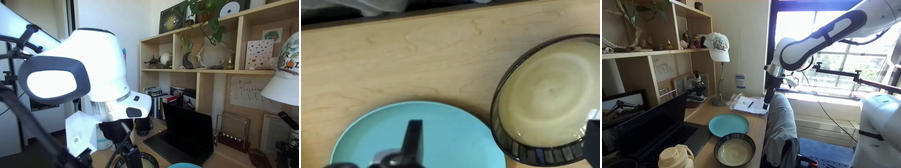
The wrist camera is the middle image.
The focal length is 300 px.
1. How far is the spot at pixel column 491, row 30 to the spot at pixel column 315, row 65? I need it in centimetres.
I get 22.5 centimetres.
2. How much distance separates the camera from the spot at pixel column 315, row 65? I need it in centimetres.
Approximately 37.5 centimetres.
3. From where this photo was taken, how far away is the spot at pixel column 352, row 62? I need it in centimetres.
Roughly 37.9 centimetres from the viewpoint.
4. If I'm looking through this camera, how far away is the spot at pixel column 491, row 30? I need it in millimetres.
379 millimetres or so.
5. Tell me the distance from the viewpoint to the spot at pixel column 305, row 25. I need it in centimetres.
Roughly 36.0 centimetres from the viewpoint.
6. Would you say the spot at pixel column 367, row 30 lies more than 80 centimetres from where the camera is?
no
